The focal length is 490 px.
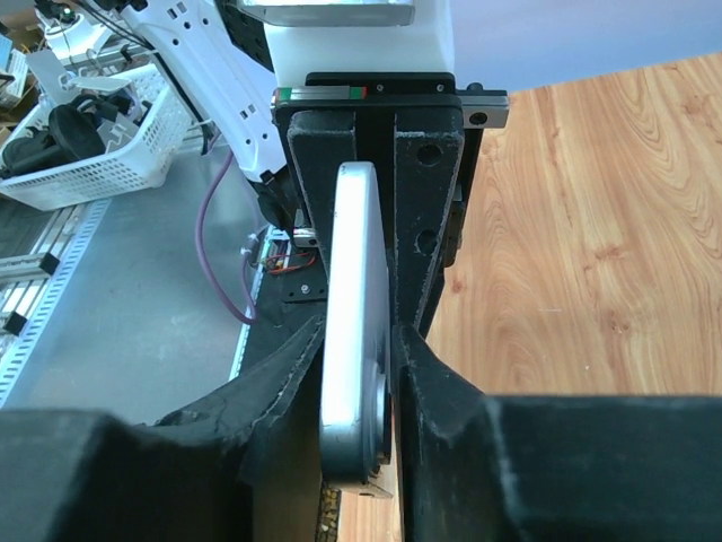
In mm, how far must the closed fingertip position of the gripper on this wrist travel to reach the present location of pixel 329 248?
37

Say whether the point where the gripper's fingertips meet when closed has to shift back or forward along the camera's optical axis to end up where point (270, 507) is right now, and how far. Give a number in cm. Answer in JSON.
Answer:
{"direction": "back", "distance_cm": 7.6}

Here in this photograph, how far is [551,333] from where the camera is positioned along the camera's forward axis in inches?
19.07

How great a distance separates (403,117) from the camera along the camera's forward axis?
0.149m

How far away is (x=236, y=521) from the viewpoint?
0.203ft

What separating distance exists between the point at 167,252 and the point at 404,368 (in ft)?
2.335

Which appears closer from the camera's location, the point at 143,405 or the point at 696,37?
the point at 143,405

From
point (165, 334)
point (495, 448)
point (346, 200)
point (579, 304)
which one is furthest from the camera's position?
point (165, 334)

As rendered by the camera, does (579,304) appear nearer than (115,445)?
No

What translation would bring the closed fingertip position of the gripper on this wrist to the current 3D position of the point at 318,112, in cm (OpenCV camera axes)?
(-1.4, -6.7, 0.4)

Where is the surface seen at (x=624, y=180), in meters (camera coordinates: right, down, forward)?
(0.317, -0.109, 0.566)

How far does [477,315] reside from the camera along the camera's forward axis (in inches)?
20.53

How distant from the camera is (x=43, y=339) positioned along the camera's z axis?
71.0 cm

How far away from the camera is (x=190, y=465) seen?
0.155 ft

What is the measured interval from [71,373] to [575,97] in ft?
2.592

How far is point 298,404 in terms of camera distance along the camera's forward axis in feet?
0.305

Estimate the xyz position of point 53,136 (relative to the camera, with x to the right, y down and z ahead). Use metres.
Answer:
(-0.494, -0.217, 0.793)

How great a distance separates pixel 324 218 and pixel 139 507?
133 millimetres

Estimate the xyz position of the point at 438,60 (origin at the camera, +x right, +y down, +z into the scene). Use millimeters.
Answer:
(25, -67, 152)

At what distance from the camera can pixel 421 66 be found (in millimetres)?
154

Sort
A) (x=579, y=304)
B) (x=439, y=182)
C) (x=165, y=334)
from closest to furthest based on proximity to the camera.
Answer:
(x=439, y=182) → (x=579, y=304) → (x=165, y=334)

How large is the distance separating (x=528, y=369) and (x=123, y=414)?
469 mm

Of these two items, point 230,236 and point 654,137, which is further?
point 230,236

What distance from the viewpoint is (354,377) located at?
0.287 feet

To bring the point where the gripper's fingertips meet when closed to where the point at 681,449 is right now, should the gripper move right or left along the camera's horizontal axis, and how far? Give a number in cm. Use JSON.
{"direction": "right", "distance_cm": 2.1}

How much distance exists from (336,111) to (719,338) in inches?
17.80

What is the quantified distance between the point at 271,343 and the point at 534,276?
313 mm
